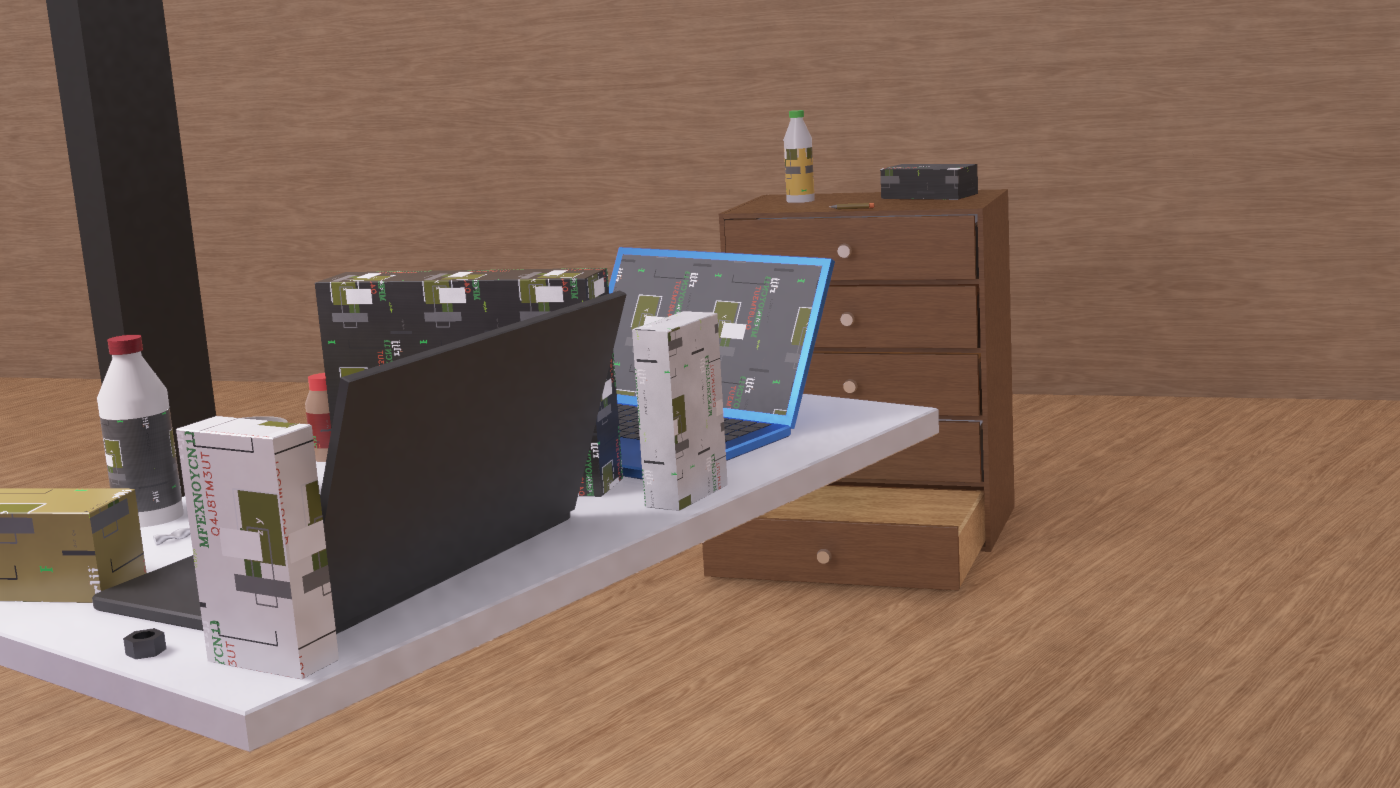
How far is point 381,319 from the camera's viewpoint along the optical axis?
63.45 inches

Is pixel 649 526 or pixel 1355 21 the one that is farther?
pixel 1355 21

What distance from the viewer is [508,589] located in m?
1.35

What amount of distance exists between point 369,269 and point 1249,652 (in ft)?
10.40

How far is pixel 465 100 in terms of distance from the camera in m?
4.91

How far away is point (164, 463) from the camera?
5.205 feet

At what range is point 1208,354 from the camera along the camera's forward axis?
438.6 centimetres

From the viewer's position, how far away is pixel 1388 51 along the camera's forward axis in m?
4.08

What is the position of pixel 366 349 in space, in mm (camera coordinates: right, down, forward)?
(-322, -43, 1624)

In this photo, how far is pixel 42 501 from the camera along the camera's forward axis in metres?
1.40

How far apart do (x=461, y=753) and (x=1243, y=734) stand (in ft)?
3.80

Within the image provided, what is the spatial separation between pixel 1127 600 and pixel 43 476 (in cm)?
281.1

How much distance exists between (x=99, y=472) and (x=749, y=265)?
2996 mm

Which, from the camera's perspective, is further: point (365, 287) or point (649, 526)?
point (365, 287)

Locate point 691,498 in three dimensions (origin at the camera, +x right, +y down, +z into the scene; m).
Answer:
(-0.008, 0.096, 1.545)

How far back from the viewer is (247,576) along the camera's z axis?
3.906 feet

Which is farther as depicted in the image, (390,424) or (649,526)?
(649,526)

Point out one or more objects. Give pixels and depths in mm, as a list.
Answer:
- box [680,409]: 1519 mm
- nut [144,643]: 1246 mm
